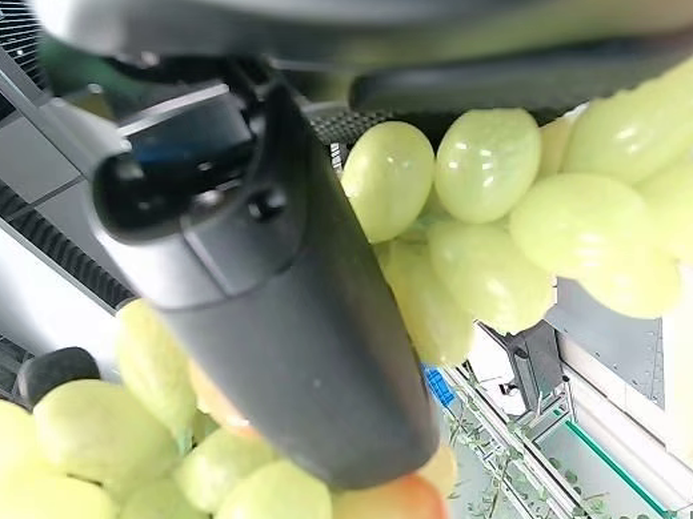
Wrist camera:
Tell me the distance from the viewpoint to pixel column 343, row 409.
A. 6.5 centimeters B. 3.3 centimeters C. 12.5 centimeters D. 24.2 centimeters
=> A.
Pixel column 28, row 489 or pixel column 221, row 178: which one is farther away from the camera?
A. pixel column 28, row 489 B. pixel column 221, row 178
=> A.
Say whether pixel column 467, row 305 sits closer to the lens than pixel column 345, row 421 does.
A. Yes B. No
=> B.
